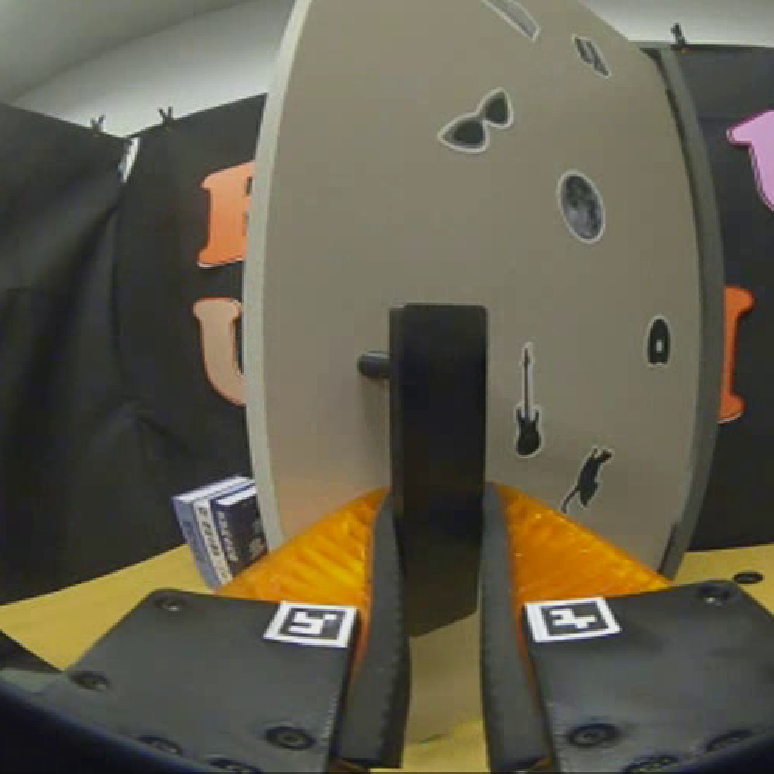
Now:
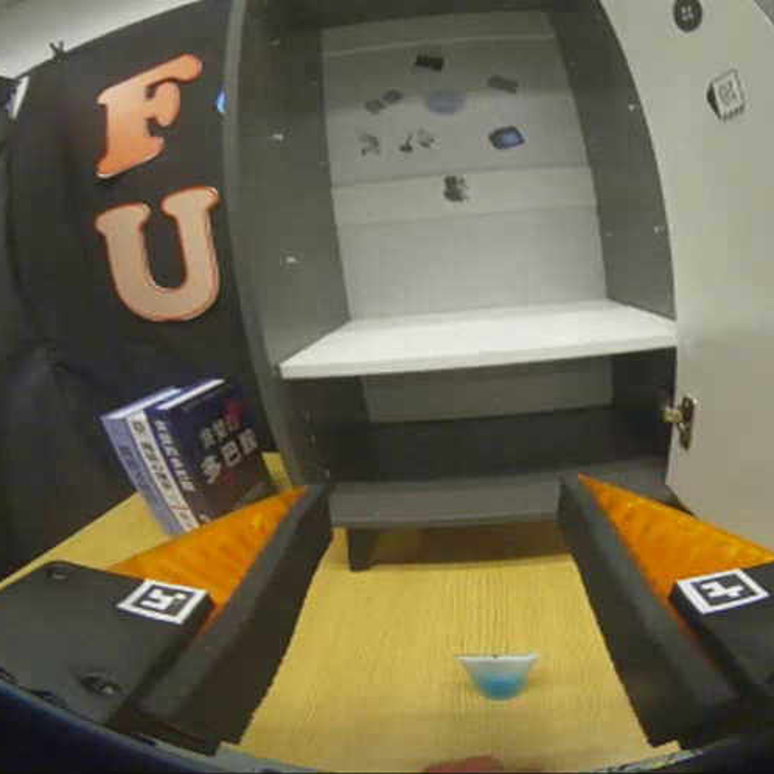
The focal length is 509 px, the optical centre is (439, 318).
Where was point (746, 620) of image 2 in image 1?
on the gripper
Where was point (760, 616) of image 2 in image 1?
on the gripper
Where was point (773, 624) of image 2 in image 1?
on the gripper
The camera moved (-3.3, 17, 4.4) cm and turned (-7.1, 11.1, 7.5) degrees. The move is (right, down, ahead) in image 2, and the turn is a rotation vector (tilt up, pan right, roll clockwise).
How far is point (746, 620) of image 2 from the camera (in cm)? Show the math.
In image 1: it moves with the camera, so can't triangulate
Depth by eye ≈ 6.1 cm
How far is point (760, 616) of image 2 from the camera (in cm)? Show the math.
In image 1: it moves with the camera, so can't triangulate
Depth by eye ≈ 6.1 cm
